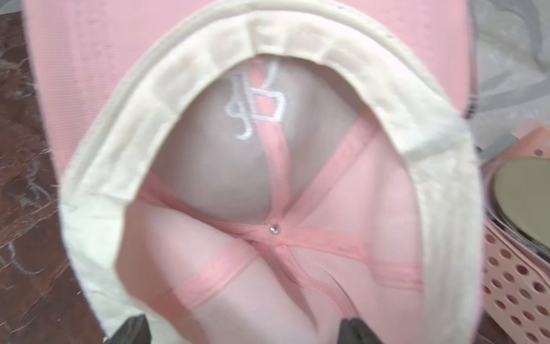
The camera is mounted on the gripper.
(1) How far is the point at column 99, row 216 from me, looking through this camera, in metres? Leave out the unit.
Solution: 0.119
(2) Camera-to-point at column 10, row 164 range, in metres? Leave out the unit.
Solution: 0.318
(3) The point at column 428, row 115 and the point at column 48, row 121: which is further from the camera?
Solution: point at column 428, row 115
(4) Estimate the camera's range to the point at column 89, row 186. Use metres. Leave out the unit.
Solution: 0.119
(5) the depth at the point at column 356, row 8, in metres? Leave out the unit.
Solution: 0.141
